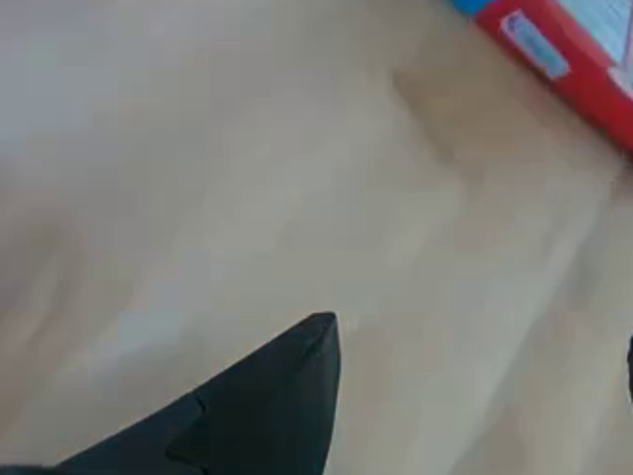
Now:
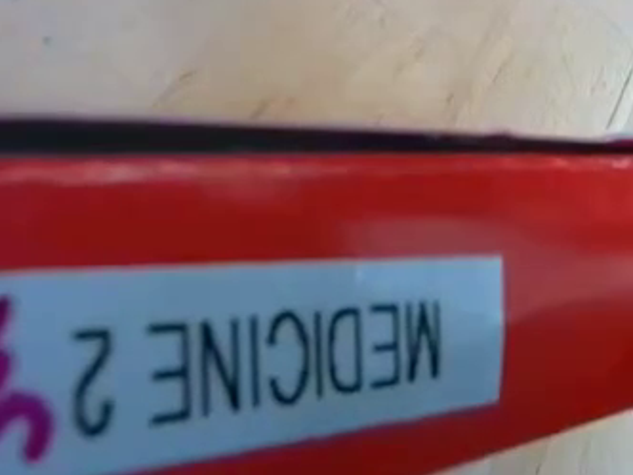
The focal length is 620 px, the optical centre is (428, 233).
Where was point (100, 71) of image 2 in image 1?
[378, 43]
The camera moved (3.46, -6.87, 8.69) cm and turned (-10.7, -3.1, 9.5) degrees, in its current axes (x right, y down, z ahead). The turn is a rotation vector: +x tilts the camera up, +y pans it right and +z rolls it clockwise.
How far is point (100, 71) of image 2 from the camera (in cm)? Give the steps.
Same point in image 1: (378, 43)
Lens distortion: small
With the camera's turn undone = (378, 43) rotated by (10.7, 3.1, -9.5) degrees = (366, -82)
Disparity in x = 366 − 100 = 266 px
Pixels from centre = 366 − 428 = -62 px
Depth = (focal length × move right − pixels from centre × move ahead) ÷ disparity = (620 × 3.46 − (-62) × 8.69) ÷ 266 = (2145.2 − (-538.78)) ÷ 266 = 2683.98 ÷ 266 = 10.1 cm
